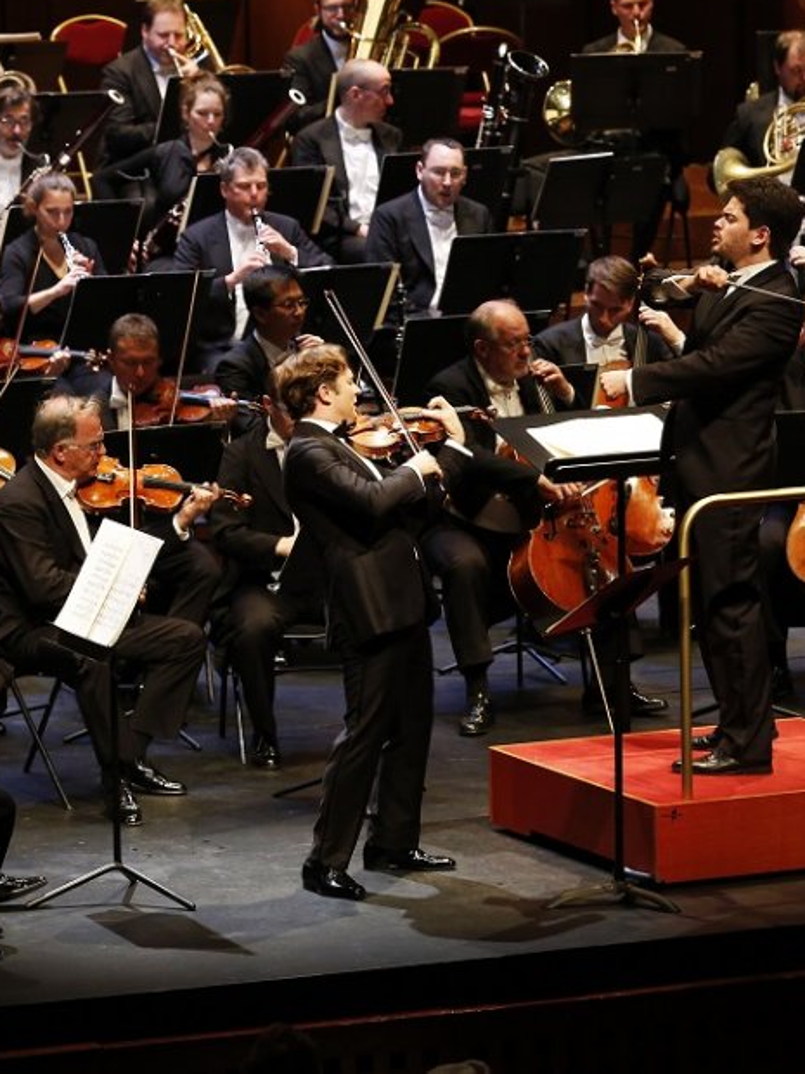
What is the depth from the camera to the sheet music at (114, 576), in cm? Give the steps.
Edges: (135, 528), (82, 641)
True size parallel to the image plane ≈ 27.8 cm
Size in the image = √((135 − 82)² + (641 − 528)²) = 125 px
Focal length ≈ 5150 px
Distance = focal length × true size / size in the image = 5150 × 27.8 / 125 = 1145.4 cm
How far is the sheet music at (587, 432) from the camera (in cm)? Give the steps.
Edges: (527, 433), (663, 424)
True size parallel to the image plane ≈ 32.1 cm
Size in the image = √((663 − 527)² + (433 − 424)²) = 136 px
Distance = focal length × true size / size in the image = 5150 × 32.1 / 136 = 1215.6 cm
